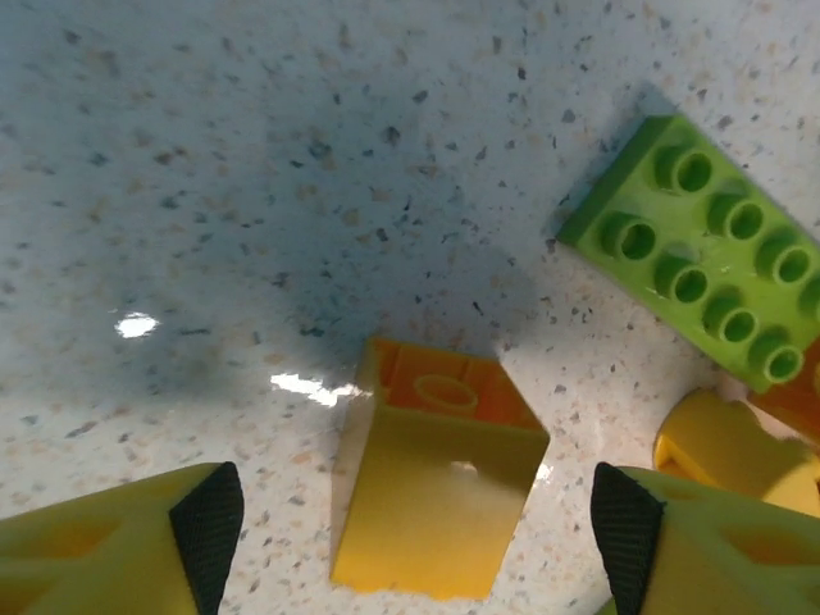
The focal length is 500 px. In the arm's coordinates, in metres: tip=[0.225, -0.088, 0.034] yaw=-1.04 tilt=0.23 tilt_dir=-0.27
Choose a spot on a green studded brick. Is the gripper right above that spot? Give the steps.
Green studded brick: at (698, 263)
Spot straight below the gripper: (416, 490)
Error right in the image ≈ 0.063 m
Error up in the image ≈ 0.037 m
Image right, in the arm's axes = (cos(yaw), sin(yaw)) = (cos(-1.04), sin(-1.04)) = (0.506, -0.862)
Image up, in the arm's axes = (-sin(yaw), cos(yaw)) = (0.862, 0.506)
Move = error right · image right + error up · image up = 0.063 · (0.506, -0.862) + 0.037 · (0.862, 0.506) = (0.064, -0.036) m
Goal = tip + move = (0.225, -0.088) + (0.064, -0.036) = (0.289, -0.124) m
Distance to move = √(0.064² + (-0.036)²) = 0.073 m
Lined up (within 0.02 m)? 0.073 ≥ 0.02, so no
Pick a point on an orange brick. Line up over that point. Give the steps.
Orange brick: at (436, 481)
Spot straight below the gripper: (416, 490)
Error right in the image ≈ 0.003 m
Error up in the image ≈ 0.007 m
Image right, in the arm's axes = (cos(yaw), sin(yaw)) = (cos(-1.04), sin(-1.04)) = (0.506, -0.862)
Image up, in the arm's axes = (-sin(yaw), cos(yaw)) = (0.862, 0.506)
Move = error right · image right + error up · image up = 0.003 · (0.506, -0.862) + 0.007 · (0.862, 0.506) = (0.008, 0.001) m
Goal = tip + move = (0.225, -0.088) + (0.008, 0.001) = (0.233, -0.087) m
Distance to move = √(0.008² + 0.001²) = 0.008 m
Lined up before moving (within 0.02 m)? 0.008 < 0.02, so yes
